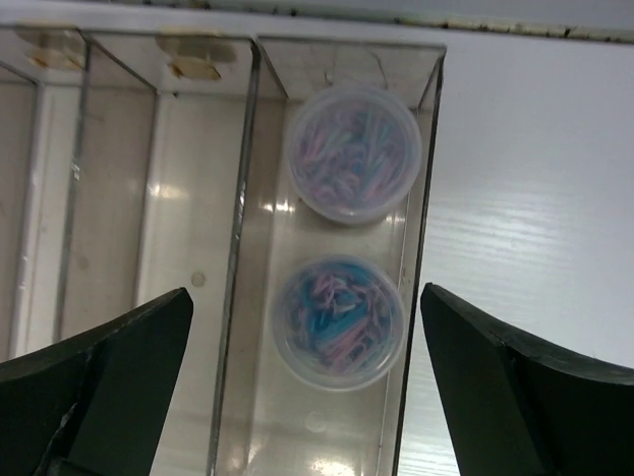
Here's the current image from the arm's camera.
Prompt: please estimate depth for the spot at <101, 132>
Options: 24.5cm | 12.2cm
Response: 24.5cm

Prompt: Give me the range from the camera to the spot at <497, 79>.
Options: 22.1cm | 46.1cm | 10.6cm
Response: 22.1cm

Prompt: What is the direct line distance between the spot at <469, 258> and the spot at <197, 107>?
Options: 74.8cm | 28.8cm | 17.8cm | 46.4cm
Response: 17.8cm

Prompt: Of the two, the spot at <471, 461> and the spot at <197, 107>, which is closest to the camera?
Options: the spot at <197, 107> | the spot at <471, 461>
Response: the spot at <471, 461>

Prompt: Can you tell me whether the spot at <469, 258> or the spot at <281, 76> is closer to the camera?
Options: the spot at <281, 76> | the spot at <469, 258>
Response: the spot at <281, 76>

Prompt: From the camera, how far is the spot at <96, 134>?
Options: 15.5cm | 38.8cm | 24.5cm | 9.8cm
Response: 24.5cm

